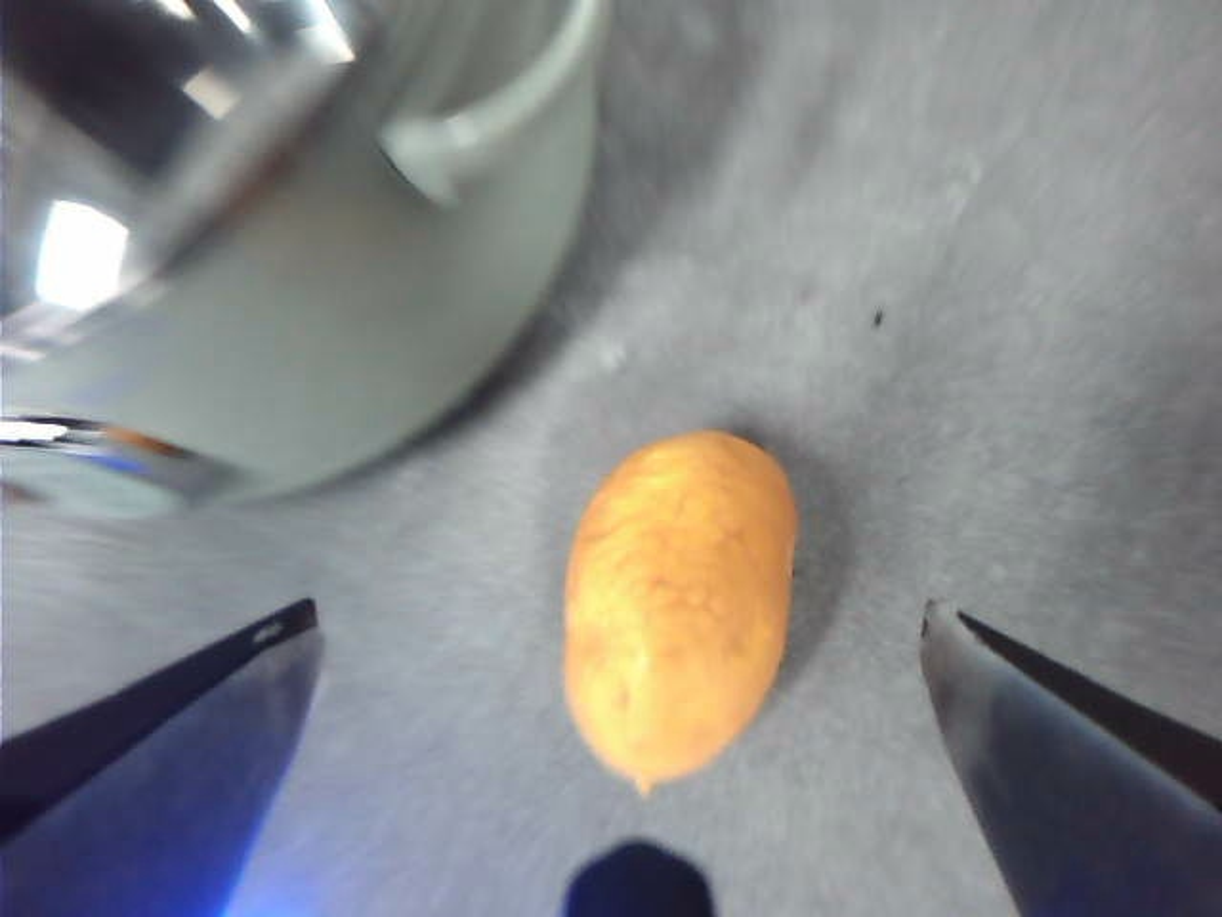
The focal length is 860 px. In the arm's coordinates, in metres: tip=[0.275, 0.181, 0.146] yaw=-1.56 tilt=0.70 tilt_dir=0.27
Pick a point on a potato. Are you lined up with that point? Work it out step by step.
Potato: at (678, 598)
Where the gripper would land if lowered straight down: (681, 654)
Error right in the picture ≈ -0.001 m
Error up in the picture ≈ 0.013 m
Picture right, in the arm's axes = (cos(yaw), sin(yaw)) = (cos(-1.56), sin(-1.56)) = (0.011, -1.000)
Picture up, in the arm's axes = (-sin(yaw), cos(yaw)) = (1.000, 0.011)
Move = error right × picture right + error up × picture up = -0.001 × (0.011, -1.000) + 0.013 × (1.000, 0.011) = (0.013, 0.001) m
Target = tip + move = (0.275, 0.181) + (0.013, 0.001) = (0.288, 0.182) m
Distance to move = √(0.013² + 0.001²) = 0.013 m
Lined up (within 0.02 m)? 0.013 < 0.02, so yes
